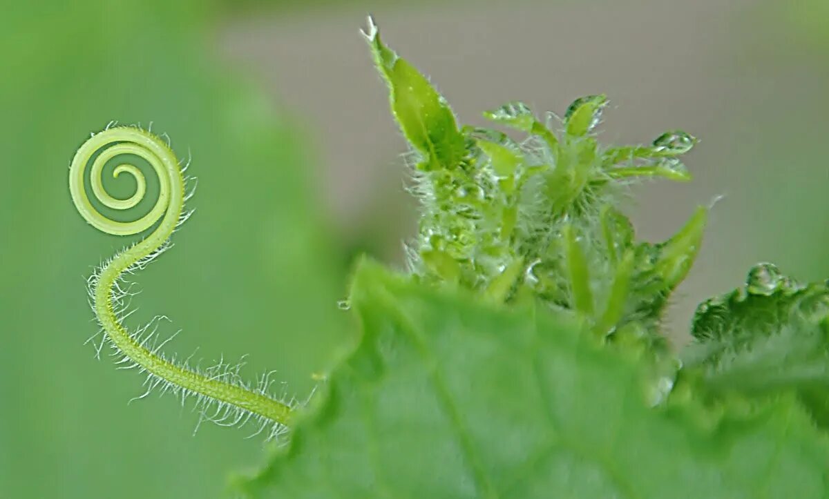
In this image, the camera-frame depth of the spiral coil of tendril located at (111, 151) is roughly 4.1 in.
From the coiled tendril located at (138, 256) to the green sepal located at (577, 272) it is 1.2 in.
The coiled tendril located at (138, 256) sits 4.1 in from the camera.
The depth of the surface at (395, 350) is 3.6 in.
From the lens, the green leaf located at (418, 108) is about 4.1 in away.
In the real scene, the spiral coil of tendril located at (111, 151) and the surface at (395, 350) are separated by 1.1 in, point to point.
